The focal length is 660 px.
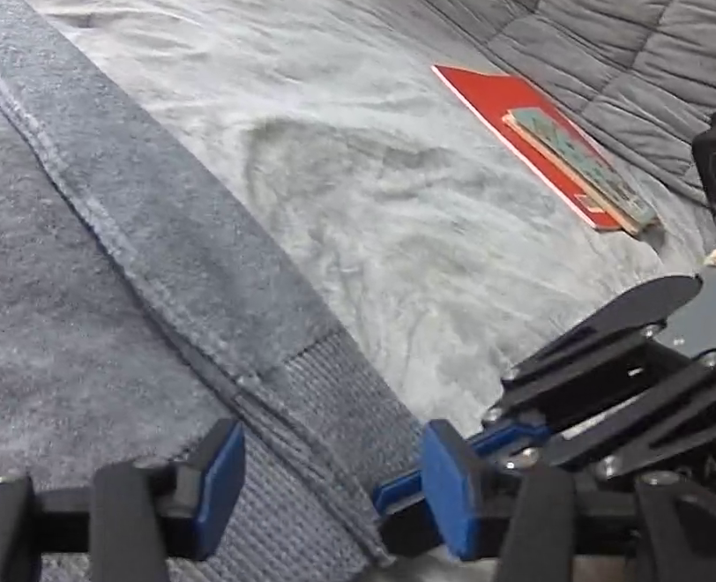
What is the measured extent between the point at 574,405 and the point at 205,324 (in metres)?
0.130

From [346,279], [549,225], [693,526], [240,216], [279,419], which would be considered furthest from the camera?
[549,225]

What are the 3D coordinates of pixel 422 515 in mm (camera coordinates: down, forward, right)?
(68, 190, 20)

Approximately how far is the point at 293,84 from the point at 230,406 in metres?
0.299

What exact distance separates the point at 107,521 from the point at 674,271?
0.564 metres

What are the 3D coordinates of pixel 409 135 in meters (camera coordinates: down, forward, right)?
(-0.111, 0.461, 0.037)

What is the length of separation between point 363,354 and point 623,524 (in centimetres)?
18.6

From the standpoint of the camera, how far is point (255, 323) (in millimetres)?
235

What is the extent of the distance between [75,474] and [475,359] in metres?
0.200

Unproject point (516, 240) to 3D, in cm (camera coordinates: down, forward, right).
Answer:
(-3.3, 42.9, 10.5)

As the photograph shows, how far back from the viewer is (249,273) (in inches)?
9.79

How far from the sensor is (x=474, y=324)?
13.15 inches

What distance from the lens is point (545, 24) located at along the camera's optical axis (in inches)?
30.42

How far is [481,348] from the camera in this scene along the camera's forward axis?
0.321 m

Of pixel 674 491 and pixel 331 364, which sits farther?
pixel 331 364

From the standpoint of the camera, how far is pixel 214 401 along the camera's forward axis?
0.691 ft

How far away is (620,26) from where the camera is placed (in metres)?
0.726

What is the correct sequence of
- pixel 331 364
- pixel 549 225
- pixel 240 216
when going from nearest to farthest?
pixel 331 364 → pixel 240 216 → pixel 549 225

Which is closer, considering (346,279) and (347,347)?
(347,347)

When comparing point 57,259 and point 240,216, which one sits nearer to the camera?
point 57,259

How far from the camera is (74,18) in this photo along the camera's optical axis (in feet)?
1.181

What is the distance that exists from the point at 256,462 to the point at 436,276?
178 millimetres

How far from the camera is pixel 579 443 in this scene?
17.0 cm
